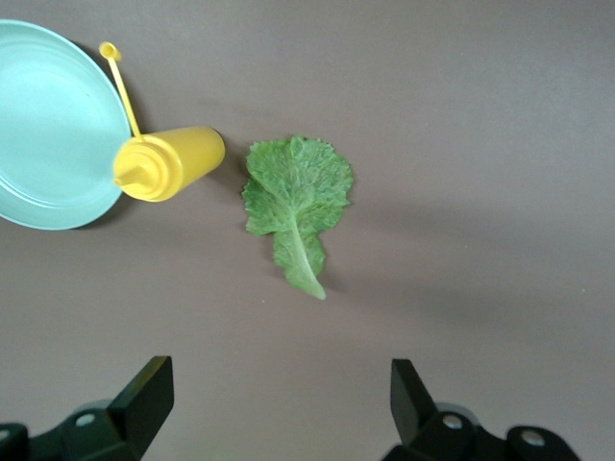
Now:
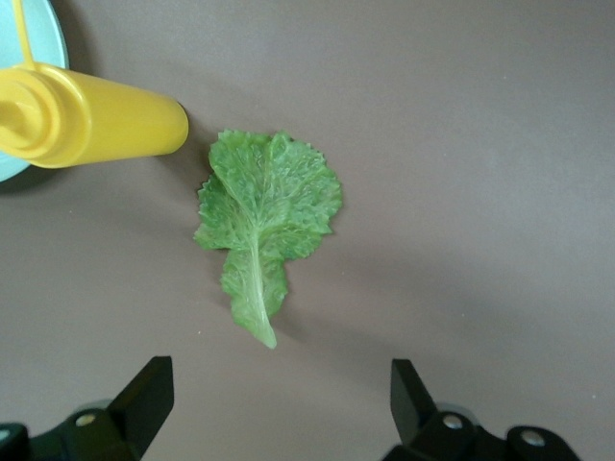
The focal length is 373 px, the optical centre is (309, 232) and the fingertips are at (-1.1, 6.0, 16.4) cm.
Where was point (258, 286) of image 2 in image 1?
[303, 255]
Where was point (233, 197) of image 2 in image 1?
[270, 192]
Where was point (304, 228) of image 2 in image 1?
[328, 204]
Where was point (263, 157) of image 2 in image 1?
[286, 156]
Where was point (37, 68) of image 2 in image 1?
[143, 139]
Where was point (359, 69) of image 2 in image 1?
[347, 73]
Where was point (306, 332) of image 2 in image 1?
[346, 284]
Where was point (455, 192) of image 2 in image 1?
[441, 151]
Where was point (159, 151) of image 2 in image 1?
[210, 169]
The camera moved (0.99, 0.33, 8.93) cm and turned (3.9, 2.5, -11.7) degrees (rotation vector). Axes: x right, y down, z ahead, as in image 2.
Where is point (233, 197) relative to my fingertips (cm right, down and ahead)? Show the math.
In image 1: (270, 192)
Lens distortion: small
Without the rotation = (270, 192) rotated by (-3.9, -2.5, 11.7) degrees = (260, 209)
Disparity in x = 260 - 233 = 27 px
Pixels from centre = 260 - 309 = -49 px
Depth = (focal length * move right - pixels from centre * move ahead) / disparity = (373 * 0.99 - (-49) * 8.93) / 27 = (369.27 - (-437.57)) / 27 = 806.84 / 27 = 29.9 cm
Right of the camera = (x - centre x) * depth / focal length = (233 - 309) * 29.9 / 373 = -6.1 cm
Down from the camera = (y - centre y) * depth / focal length = (197 - 232) * 29.9 / 373 = -2.8 cm
From the fingertips = (right, down, depth) - fingertips = (-6.1, -2.8, 29.9) - (-1.1, 6.0, 16.4) = (-5.0, -8.8, 13.5) cm
Between the fingers? no
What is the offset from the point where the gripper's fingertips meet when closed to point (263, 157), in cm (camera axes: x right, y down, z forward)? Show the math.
In image 1: (286, 156)
Lens distortion: small
Without the rotation = (286, 156) rotated by (-3.9, -2.5, 11.7) degrees = (283, 177)
Disparity in x = 283 - 263 = 20 px
Pixels from centre = 283 - 309 = -26 px
Depth = (focal length * move right - pixels from centre * move ahead) / disparity = (373 * 0.99 - (-26) * 8.93) / 20 = (369.27 - (-232.18)) / 20 = 601.45 / 20 = 30.1 cm
Right of the camera = (x - centre x) * depth / focal length = (263 - 309) * 30.1 / 373 = -3.7 cm
Down from the camera = (y - centre y) * depth / focal length = (157 - 232) * 30.1 / 373 = -6.1 cm
From the fingertips = (right, down, depth) - fingertips = (-3.7, -6.1, 30.1) - (-1.1, 6.0, 16.4) = (-2.6, -12.1, 13.7) cm
Between the fingers? no
